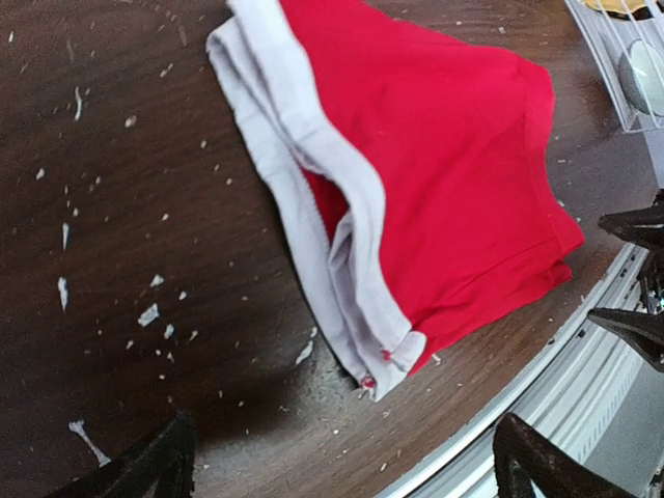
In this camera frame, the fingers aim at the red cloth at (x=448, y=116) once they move up.
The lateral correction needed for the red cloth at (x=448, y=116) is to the right.
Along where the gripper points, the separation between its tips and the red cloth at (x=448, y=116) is 13.1 cm.
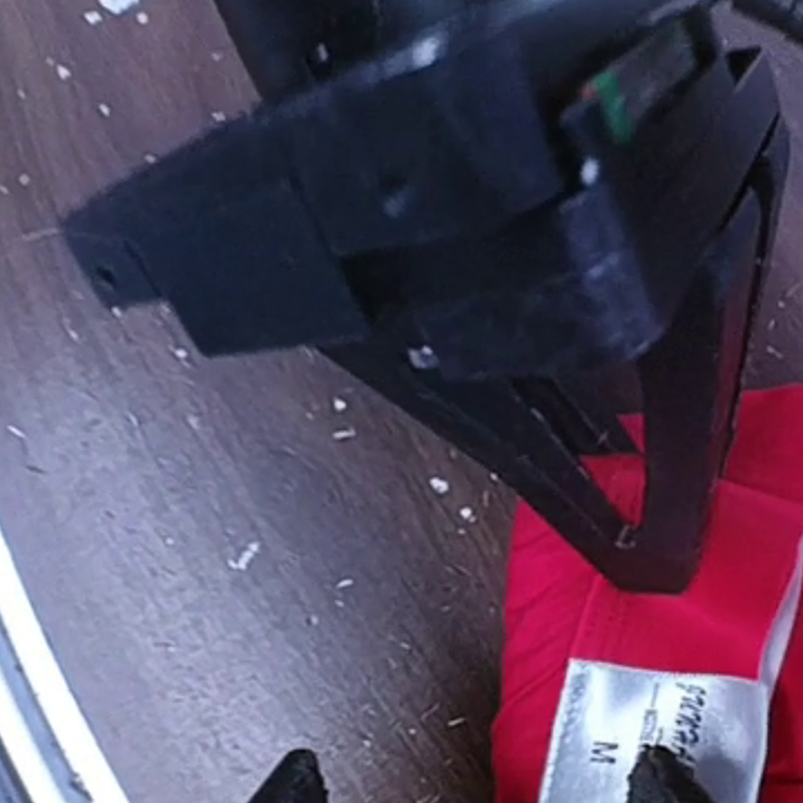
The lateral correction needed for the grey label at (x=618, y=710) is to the right.
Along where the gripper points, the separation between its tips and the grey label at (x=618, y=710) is 2.4 cm.
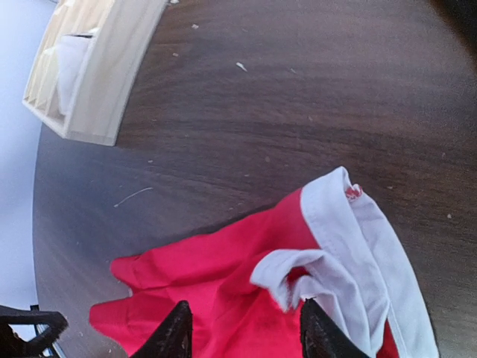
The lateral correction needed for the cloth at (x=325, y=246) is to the right.
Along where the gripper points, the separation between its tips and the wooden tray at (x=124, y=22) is 14.4 cm.
